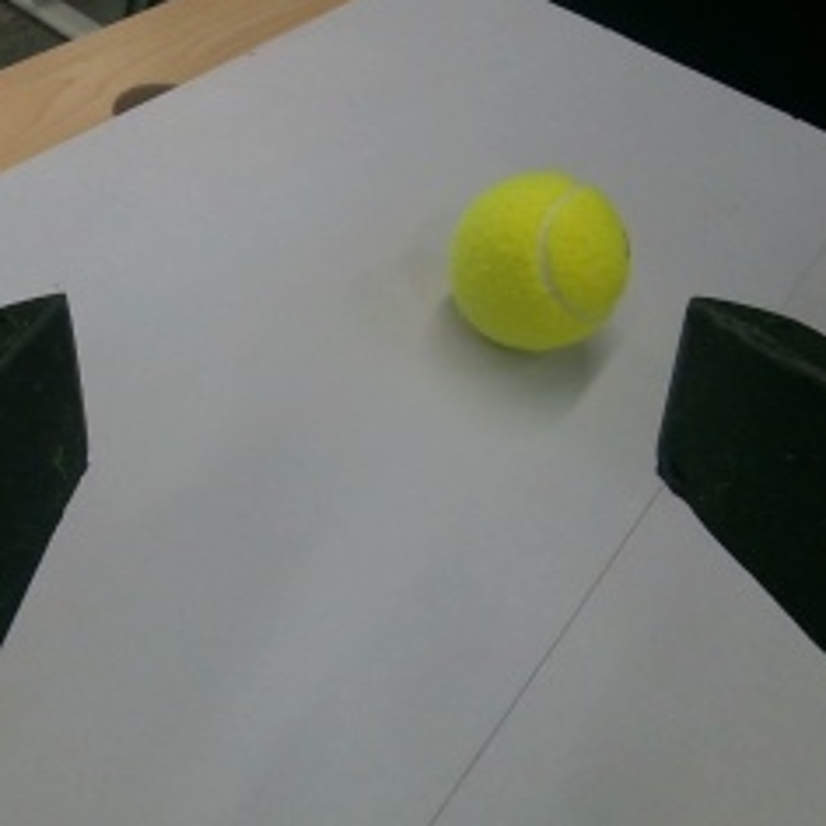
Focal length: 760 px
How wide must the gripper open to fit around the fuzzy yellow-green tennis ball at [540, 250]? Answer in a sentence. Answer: A gripper closing on the fuzzy yellow-green tennis ball at [540, 250] needs an opening of about 6.2 cm.
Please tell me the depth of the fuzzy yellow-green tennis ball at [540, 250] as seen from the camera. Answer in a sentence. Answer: The depth of the fuzzy yellow-green tennis ball at [540, 250] is 26.2 cm.
